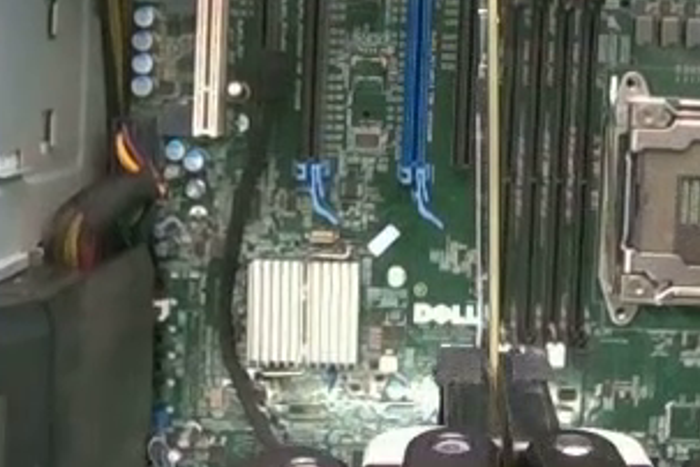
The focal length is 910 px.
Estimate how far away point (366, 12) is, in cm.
36.7
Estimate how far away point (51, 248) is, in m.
0.299
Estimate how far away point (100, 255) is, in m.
0.307
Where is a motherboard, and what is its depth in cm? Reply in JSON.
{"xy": [560, 91], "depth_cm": 36.8}
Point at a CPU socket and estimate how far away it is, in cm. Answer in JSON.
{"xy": [694, 206], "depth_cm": 37.1}
